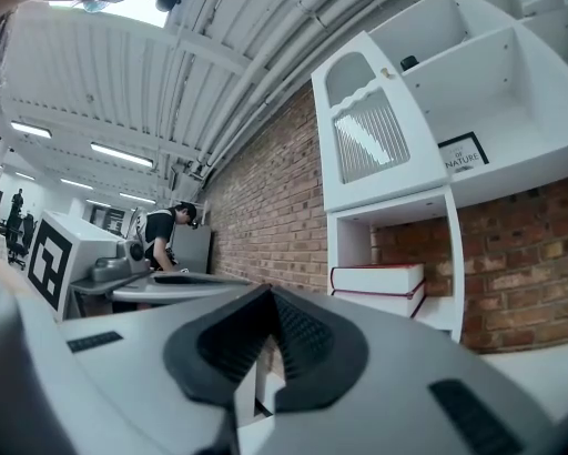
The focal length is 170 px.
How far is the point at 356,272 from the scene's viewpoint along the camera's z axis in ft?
1.116

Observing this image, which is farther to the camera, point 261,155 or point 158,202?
point 158,202

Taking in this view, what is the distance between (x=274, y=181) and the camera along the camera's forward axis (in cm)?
125.5

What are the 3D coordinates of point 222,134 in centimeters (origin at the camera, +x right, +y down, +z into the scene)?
(-80.2, -119.3, 188.8)

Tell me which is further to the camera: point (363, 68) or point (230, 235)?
point (230, 235)

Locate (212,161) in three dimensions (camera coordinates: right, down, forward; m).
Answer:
(-1.094, -0.991, 2.294)

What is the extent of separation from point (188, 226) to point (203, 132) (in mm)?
1466

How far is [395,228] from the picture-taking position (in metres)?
0.569

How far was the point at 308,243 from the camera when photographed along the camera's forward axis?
90.6 cm

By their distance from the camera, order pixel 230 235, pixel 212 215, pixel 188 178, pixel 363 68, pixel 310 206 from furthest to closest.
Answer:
pixel 188 178 > pixel 212 215 > pixel 230 235 > pixel 310 206 > pixel 363 68

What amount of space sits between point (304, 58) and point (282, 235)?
1338 millimetres

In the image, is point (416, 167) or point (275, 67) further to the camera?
point (275, 67)

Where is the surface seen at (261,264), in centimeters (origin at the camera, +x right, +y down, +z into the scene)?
(-16.7, 27.8, 123.7)

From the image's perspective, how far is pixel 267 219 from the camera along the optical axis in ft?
4.109

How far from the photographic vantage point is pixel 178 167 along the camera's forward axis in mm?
2906

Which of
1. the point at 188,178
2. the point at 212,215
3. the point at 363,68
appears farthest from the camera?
the point at 188,178

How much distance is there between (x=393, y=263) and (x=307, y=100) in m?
1.226

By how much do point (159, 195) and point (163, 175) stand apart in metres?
0.687

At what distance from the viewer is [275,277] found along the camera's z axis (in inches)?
42.72

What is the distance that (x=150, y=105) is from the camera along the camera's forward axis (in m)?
1.501

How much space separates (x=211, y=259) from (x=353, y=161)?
2.242 m

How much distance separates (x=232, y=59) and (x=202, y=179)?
7.477 feet

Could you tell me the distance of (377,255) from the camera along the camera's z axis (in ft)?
2.009
